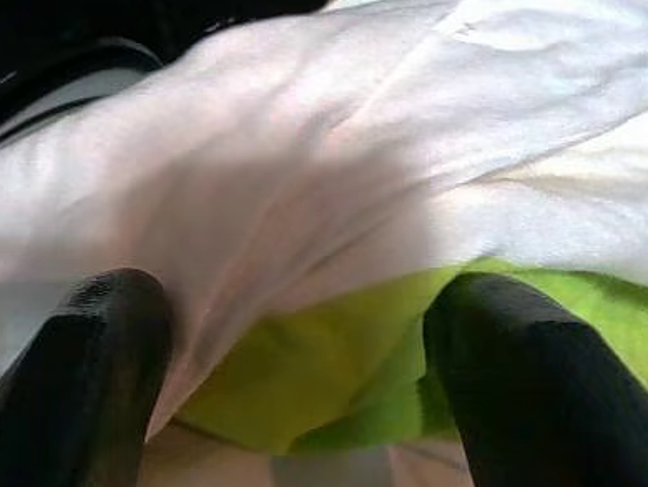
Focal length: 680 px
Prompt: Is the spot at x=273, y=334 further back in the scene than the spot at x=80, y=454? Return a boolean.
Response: True

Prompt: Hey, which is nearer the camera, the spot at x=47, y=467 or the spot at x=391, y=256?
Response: The spot at x=47, y=467.

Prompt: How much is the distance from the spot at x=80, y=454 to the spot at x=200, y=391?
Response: About 2 inches.

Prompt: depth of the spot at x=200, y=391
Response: About 4 inches.

